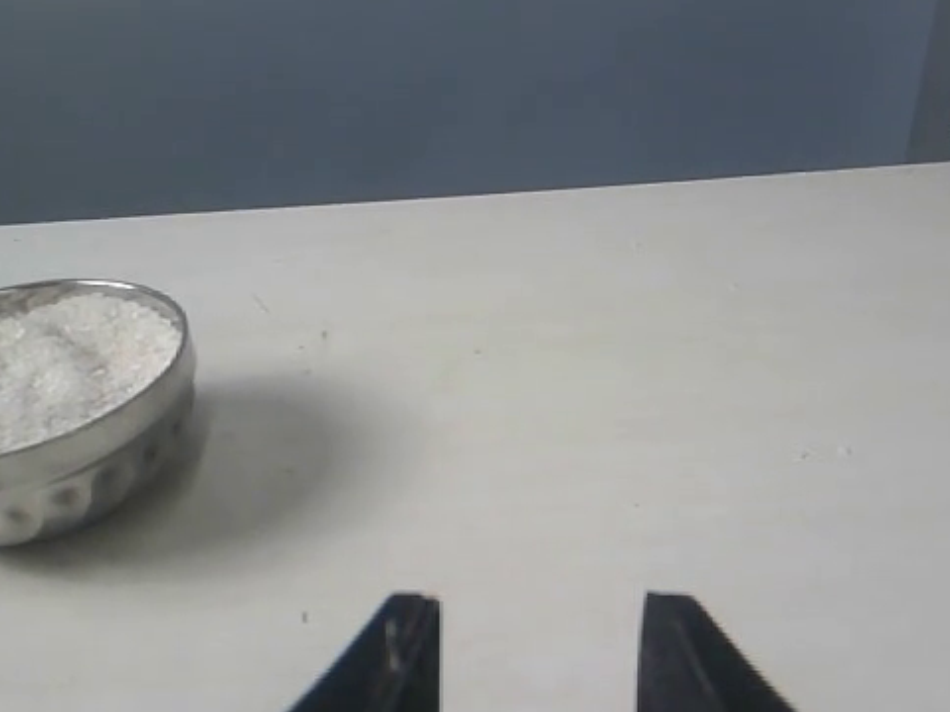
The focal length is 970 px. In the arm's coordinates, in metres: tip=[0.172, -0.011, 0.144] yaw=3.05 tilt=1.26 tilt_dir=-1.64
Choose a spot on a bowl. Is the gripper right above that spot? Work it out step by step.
Bowl: at (40, 408)
Where the gripper would land: below the image
Error right in the image ≈ -0.200 m
Error up in the image ≈ 0.221 m
Image right, in the arm's axes = (cos(yaw), sin(yaw)) = (cos(3.05), sin(3.05)) = (-0.996, 0.091)
Image up, in the arm's axes = (-sin(yaw), cos(yaw)) = (-0.091, -0.996)
Move = error right × image right + error up × image up = -0.200 × (-0.996, 0.091) + 0.221 × (-0.091, -0.996) = (0.179, -0.238) m
Goal = tip + move = (0.172, -0.011) + (0.179, -0.238) = (0.351, -0.249) m
Length of the move = √(0.179² + (-0.238)²) = 0.298 m
Lined up (within 0.02 m)? 0.298 ≥ 0.02, so no
